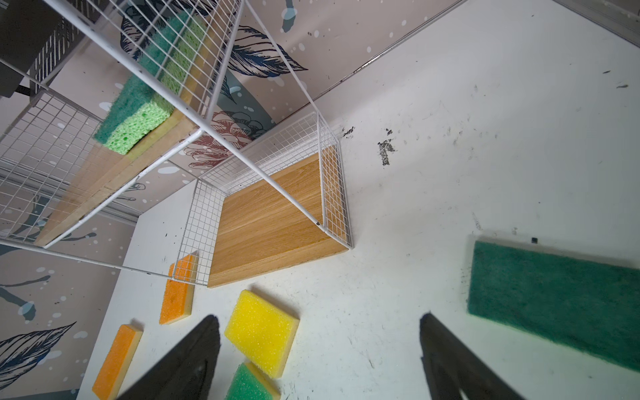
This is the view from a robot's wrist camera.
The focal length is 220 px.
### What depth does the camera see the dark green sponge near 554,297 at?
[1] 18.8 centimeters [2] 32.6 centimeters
1

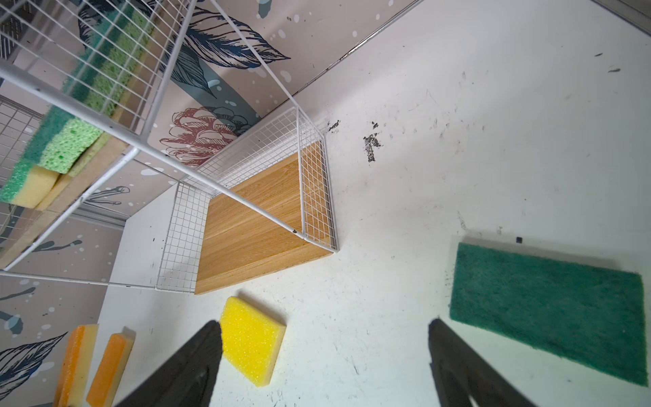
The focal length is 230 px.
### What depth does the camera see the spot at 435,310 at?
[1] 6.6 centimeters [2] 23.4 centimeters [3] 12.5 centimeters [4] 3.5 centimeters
2

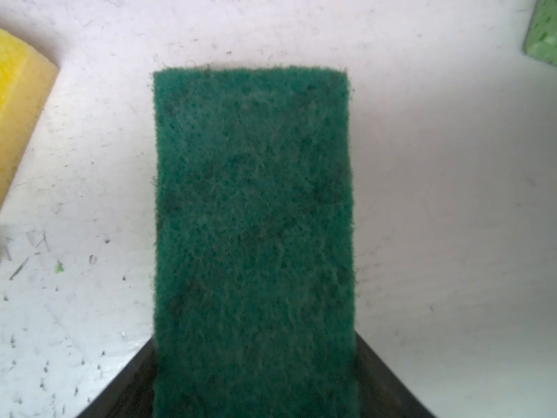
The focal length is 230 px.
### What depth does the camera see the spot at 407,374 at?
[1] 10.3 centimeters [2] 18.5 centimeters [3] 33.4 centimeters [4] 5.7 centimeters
1

